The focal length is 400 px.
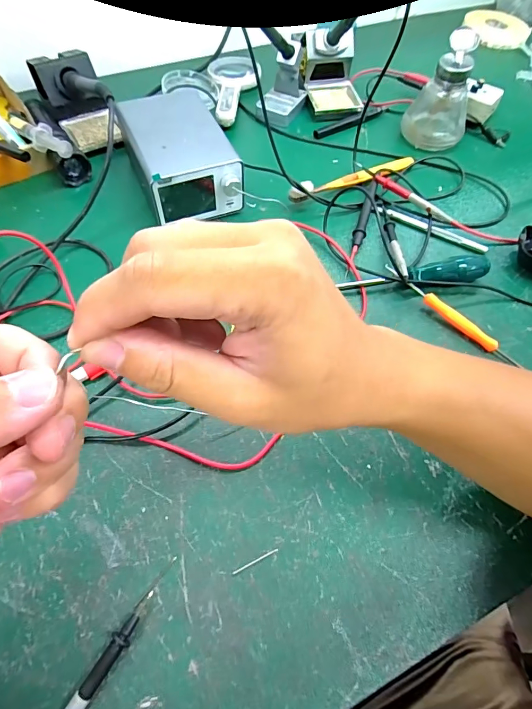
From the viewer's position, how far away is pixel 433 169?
20.23 inches

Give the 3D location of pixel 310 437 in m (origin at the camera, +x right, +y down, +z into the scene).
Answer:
(0.036, 0.068, 0.328)

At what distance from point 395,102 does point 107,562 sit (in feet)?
2.143

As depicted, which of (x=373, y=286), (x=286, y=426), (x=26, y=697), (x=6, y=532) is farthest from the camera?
(x=373, y=286)

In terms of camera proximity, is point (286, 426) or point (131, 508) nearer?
point (286, 426)

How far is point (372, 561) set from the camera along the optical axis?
11.07 inches

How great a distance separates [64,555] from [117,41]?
724mm

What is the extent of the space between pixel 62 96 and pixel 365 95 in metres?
0.410

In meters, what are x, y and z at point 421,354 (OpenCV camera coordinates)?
(0.073, 0.000, 0.189)

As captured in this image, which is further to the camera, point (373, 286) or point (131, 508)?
point (373, 286)

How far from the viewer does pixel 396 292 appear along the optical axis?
0.411 metres

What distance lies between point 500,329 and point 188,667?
0.377m

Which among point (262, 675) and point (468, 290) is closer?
point (262, 675)

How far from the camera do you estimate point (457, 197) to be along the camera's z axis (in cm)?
49.0

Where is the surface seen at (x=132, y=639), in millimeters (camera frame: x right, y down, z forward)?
(-84, 178, 251)

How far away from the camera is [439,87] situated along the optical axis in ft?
1.637

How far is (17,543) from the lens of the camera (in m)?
0.278

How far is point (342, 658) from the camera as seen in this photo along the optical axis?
251 millimetres

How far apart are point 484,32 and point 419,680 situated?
0.974m

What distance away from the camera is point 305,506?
298 mm

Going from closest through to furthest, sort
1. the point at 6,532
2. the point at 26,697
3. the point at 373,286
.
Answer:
the point at 26,697, the point at 6,532, the point at 373,286

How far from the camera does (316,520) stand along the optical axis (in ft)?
0.963

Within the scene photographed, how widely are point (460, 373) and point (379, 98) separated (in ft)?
1.793
